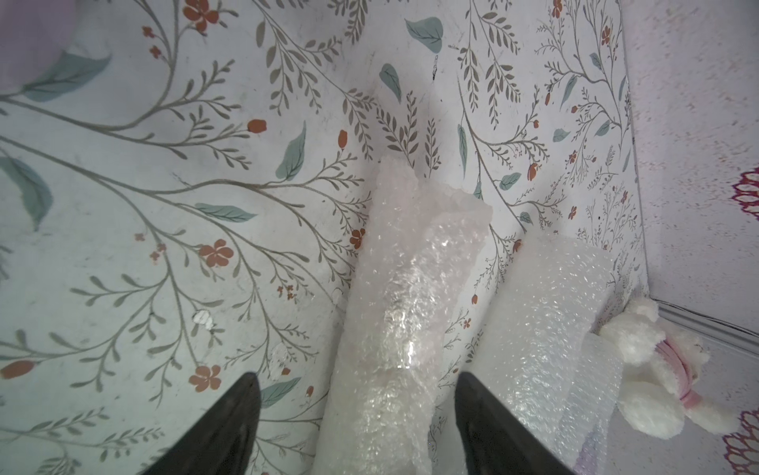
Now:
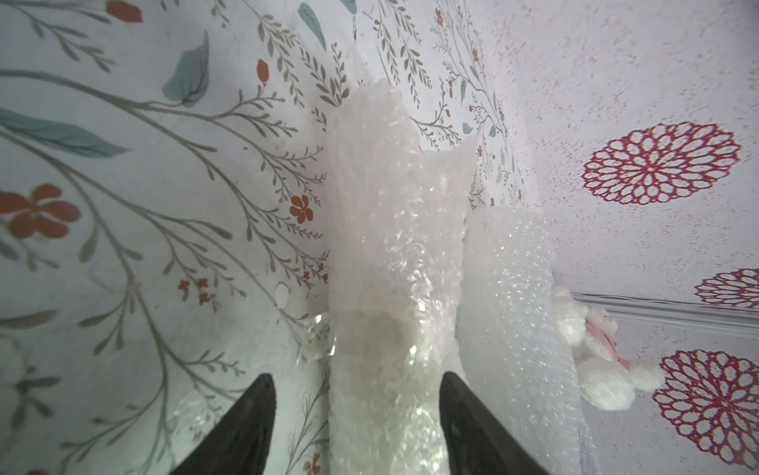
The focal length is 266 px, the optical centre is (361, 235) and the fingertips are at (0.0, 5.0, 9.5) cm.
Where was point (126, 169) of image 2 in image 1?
[255, 226]
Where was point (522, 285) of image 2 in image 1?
[555, 316]
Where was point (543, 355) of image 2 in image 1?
[553, 378]
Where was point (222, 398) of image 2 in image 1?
[295, 349]
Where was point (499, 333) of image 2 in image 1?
[517, 349]
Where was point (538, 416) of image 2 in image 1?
[527, 420]
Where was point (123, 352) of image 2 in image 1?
[250, 321]
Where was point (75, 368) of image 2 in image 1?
[230, 326]
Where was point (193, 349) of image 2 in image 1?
[282, 322]
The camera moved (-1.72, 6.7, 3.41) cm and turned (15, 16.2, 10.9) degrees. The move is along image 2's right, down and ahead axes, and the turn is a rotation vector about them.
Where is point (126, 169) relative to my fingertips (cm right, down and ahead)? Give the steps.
In image 1: (255, 226)
Lens distortion: small
Corrected for the turn = (255, 226) rotated by (-15, -16.2, -10.9) degrees = (155, 335)
Parallax in y = 335 − 169 = 166 px
Pixels from centre = 335 − 235 = 100 px
Depth = (focal length × move down − pixels from centre × move ahead) ÷ parallax = (266 × 6.7 − 100 × 3.41) ÷ 166 = (1782.2 − 341) ÷ 166 = 1441.2 ÷ 166 = 8.7 cm
Right of the camera ≈ -7.6 cm
Down from the camera ≈ -2.0 cm
From the fingertips = (right, down, depth) − fingertips = (-7.6, -2.0, 8.7) − (0.0, 5.0, 9.5) = (-7.6, -7.0, -0.8) cm
Between the fingers? no
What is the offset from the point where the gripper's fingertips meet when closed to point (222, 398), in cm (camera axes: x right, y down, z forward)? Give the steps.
In image 1: (295, 349)
Lens distortion: small
Corrected for the turn = (295, 349) rotated by (-15, -16.2, -10.9) degrees = (224, 490)
Parallax in y = 490 − 398 = 92 px
Pixels from centre = 490 − 235 = 255 px
Depth = (focal length × move down − pixels from centre × move ahead) ÷ parallax = (266 × 6.7 − 255 × 3.41) ÷ 92 = (1782.2 − 869.55) ÷ 92 = 912.65 ÷ 92 = 9.9 cm
Right of the camera ≈ -5.1 cm
Down from the camera ≈ 5.7 cm
From the fingertips = (right, down, depth) − fingertips = (-5.1, 5.7, 9.9) − (0.0, 5.0, 9.5) = (-5.1, 0.7, 0.4) cm
Between the fingers? no
